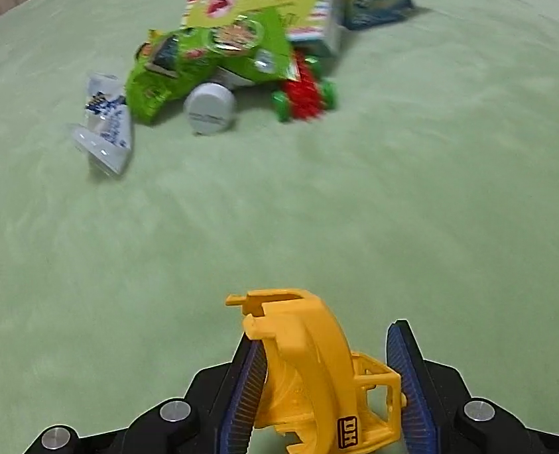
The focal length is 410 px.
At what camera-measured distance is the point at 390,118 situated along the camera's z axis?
9.55 inches

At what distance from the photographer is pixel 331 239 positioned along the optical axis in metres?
0.191

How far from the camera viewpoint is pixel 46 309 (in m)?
0.200

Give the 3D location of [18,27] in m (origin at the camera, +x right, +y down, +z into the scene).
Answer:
(-0.709, -0.528, 0.834)

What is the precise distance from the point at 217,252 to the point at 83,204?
0.115m

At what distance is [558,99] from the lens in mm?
226

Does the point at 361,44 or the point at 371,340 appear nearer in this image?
the point at 371,340

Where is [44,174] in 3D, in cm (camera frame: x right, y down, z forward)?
(-18.9, -4.2, 28.9)

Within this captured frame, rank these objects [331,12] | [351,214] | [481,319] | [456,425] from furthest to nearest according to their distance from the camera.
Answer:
[331,12] → [351,214] → [481,319] → [456,425]

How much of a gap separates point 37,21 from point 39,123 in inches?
26.41

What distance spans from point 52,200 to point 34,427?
0.532 ft

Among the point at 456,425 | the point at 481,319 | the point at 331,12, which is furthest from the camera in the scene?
the point at 331,12

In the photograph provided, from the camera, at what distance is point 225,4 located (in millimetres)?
308

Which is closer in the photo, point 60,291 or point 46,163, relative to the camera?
point 60,291

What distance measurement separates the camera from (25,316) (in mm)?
200

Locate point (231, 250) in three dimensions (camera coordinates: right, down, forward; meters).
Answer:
(-0.024, 0.011, 0.199)

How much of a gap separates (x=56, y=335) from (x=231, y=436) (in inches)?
6.20

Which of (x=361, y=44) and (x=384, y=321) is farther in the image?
(x=361, y=44)

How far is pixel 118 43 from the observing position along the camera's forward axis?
0.455 meters

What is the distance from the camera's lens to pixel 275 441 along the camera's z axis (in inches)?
5.40

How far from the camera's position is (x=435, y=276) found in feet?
0.547

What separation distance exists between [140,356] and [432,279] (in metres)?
0.133

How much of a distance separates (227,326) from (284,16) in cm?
22.6
